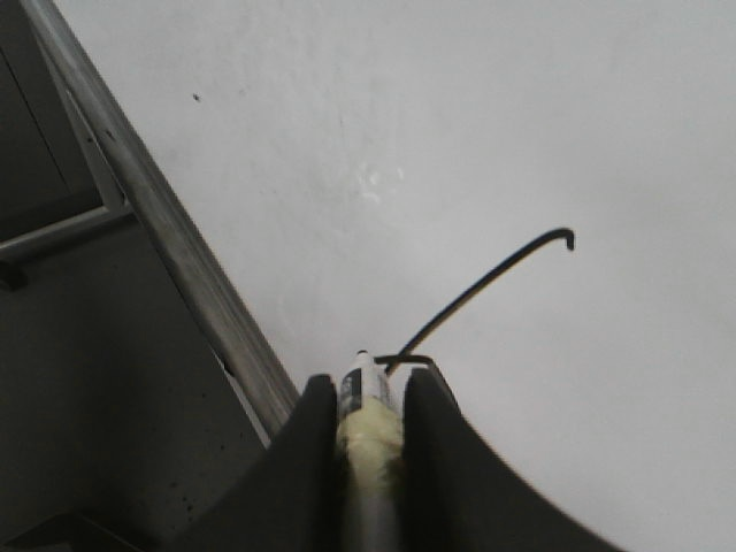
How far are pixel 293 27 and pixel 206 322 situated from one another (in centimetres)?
13.9

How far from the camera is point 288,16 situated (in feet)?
0.86

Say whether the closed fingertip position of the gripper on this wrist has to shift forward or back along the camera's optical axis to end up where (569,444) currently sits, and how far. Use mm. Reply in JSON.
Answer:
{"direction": "forward", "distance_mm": 68}

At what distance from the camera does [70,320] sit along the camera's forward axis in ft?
4.11

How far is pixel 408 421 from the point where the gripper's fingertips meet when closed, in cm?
2.2

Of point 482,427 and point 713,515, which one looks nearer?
point 713,515

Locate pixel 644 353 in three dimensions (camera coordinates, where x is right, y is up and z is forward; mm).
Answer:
(85, -28, 178)

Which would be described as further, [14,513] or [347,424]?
[14,513]

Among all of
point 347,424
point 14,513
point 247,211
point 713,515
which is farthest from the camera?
point 14,513

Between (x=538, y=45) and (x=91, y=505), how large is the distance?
1.17 meters

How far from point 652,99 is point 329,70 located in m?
0.13

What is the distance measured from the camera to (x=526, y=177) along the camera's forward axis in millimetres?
201

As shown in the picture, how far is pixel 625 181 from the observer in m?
0.18

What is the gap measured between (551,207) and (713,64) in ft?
0.21

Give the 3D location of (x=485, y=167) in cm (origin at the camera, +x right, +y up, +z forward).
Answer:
(4.2, 3.6, 20.8)

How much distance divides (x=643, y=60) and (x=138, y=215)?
225mm

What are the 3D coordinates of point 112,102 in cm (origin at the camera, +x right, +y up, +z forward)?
(-14.3, 8.8, 31.1)

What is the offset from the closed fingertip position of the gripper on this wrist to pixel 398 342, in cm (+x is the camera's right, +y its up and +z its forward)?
(0.9, 0.2, 10.0)

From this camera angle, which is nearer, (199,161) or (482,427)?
(482,427)

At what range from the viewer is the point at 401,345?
0.712 feet

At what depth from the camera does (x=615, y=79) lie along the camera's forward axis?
0.19 m

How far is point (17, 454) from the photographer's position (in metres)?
1.11

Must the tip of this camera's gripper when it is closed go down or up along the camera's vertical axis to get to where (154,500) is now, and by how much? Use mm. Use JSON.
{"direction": "down", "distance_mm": 414}

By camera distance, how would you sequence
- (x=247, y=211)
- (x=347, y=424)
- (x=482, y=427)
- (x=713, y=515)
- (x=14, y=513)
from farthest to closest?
(x=14, y=513), (x=247, y=211), (x=482, y=427), (x=713, y=515), (x=347, y=424)

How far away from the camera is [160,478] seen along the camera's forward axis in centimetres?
109.1

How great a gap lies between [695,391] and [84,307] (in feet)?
4.32

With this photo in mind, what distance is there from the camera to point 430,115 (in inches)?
8.72
